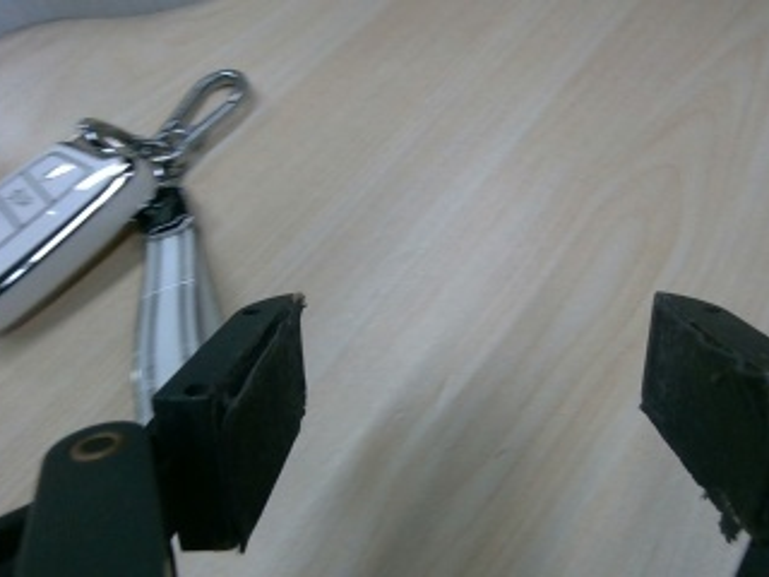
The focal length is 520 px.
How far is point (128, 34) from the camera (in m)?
0.21
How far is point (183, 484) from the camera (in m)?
0.07
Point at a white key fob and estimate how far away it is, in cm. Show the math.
Location: (8, 248)
Endpoints: (2, 182), (67, 278)
Size in the image = √((67 − 2)² + (278 − 182)²) = 116 px
True size ≈ 3.4 cm
Depth = focal length × true size / size in the image = 520 × 3.4 / 116 = 15.2 cm
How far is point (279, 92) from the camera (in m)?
0.19
